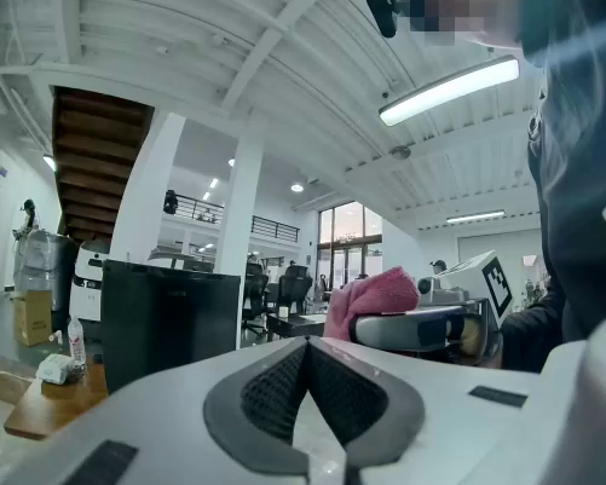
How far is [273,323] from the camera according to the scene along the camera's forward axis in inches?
66.75

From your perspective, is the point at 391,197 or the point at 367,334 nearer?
the point at 367,334

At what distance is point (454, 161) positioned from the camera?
80.56 inches

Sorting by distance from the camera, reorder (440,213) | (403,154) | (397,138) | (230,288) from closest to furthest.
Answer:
1. (230,288)
2. (403,154)
3. (397,138)
4. (440,213)

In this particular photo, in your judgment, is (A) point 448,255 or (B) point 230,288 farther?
(A) point 448,255

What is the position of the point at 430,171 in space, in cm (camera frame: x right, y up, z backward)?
(195.2, 111.5, -238.6)

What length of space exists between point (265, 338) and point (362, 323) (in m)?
2.812

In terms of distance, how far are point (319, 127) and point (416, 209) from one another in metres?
2.959

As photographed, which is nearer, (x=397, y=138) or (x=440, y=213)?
(x=397, y=138)

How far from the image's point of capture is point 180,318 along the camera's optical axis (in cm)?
46.5

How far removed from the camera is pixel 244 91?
4.868ft

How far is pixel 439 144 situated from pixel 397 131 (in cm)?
53.4

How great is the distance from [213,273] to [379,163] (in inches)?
99.89

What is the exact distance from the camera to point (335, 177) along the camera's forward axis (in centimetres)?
254.6

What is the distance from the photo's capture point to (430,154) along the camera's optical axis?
181.7 centimetres

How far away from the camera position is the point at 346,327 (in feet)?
0.402

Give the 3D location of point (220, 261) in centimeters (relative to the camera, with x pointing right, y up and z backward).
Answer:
(-67.7, -15.7, -142.4)

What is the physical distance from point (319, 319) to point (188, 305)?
1.422 meters

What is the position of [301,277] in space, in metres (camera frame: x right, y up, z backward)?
(-0.017, -0.491, -2.518)

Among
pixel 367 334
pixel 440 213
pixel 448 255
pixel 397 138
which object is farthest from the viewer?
pixel 448 255

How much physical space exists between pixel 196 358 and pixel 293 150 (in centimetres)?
216.3

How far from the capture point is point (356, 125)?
1.837 metres

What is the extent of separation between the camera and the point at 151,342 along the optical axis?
40.4 cm
